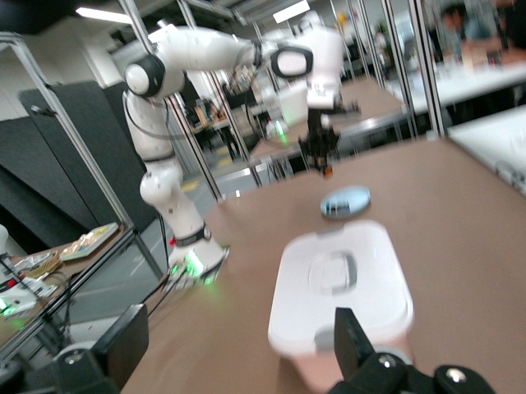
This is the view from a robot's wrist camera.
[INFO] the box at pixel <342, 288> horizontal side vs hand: right
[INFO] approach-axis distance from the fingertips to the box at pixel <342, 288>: 14.9 inches
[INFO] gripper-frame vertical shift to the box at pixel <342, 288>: 5.7 inches down
